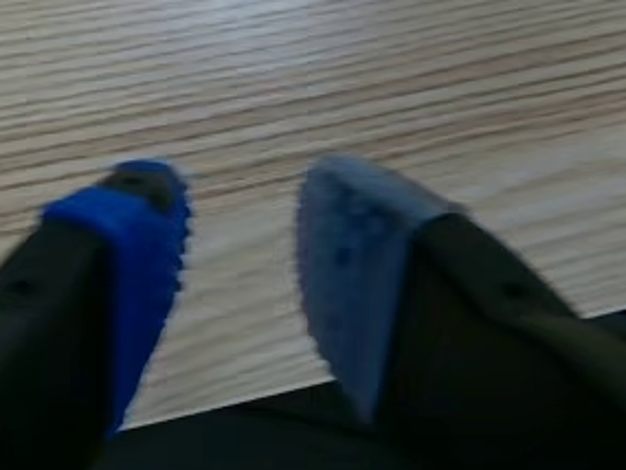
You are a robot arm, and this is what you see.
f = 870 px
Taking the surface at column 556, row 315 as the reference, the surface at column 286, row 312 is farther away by 6 centimetres.
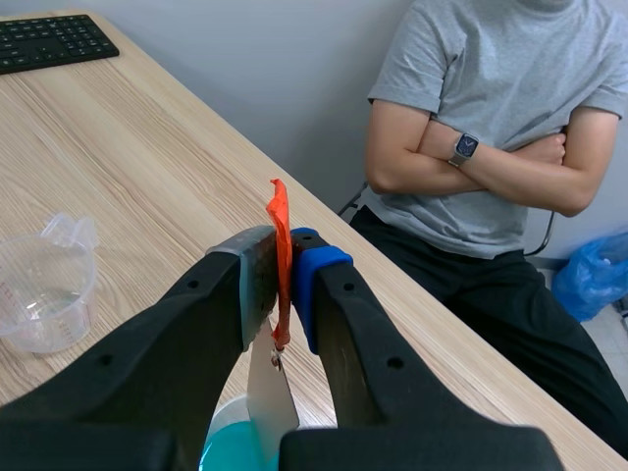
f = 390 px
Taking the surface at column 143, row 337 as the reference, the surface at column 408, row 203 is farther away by 74 centimetres.
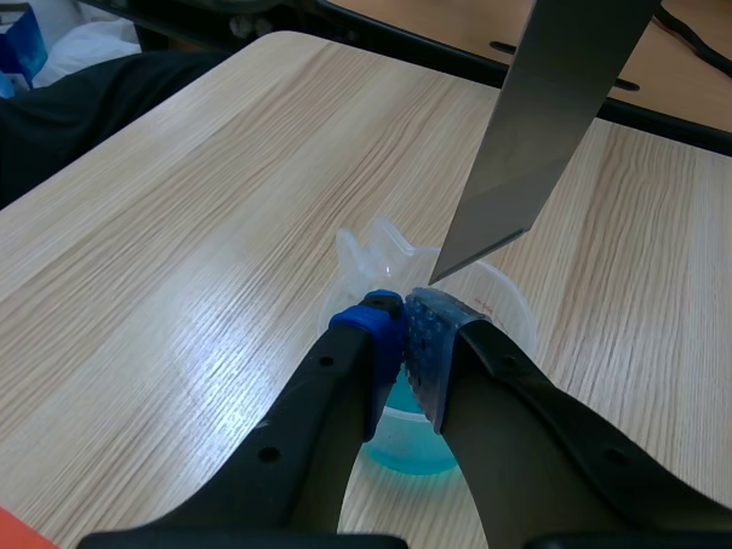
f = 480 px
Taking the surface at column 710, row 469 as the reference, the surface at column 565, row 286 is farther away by 8 centimetres.
